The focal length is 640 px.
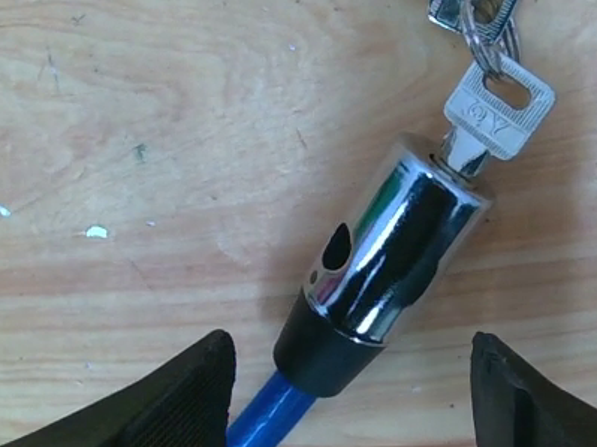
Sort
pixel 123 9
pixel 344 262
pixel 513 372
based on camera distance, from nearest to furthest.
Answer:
pixel 513 372 → pixel 344 262 → pixel 123 9

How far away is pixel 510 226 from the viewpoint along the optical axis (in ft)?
0.466

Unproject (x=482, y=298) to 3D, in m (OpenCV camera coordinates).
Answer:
(0.044, 0.018, 0.148)

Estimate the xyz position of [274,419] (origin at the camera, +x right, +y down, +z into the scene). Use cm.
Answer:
(-0.6, 4.9, 15.9)

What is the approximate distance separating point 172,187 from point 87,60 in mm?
34

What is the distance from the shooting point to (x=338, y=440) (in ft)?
0.560

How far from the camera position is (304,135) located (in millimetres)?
150

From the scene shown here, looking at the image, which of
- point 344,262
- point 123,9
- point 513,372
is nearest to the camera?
point 513,372

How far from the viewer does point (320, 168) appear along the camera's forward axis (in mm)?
151

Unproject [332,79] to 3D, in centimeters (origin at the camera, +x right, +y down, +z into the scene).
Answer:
(0.8, -3.1, 14.4)

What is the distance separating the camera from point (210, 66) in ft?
0.496

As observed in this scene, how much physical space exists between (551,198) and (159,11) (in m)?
0.096

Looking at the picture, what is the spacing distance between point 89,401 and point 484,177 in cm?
12.7

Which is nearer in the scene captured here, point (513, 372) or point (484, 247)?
point (513, 372)

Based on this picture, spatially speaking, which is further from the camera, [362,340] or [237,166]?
[237,166]

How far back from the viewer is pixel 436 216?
0.406ft

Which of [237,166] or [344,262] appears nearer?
[344,262]

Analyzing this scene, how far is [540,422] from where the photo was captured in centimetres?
8.7

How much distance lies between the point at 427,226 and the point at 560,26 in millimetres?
50

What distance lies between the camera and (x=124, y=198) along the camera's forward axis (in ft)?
0.547

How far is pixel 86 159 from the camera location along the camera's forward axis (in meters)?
0.167

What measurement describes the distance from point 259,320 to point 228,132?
0.158 feet

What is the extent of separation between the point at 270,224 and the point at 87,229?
0.161 feet
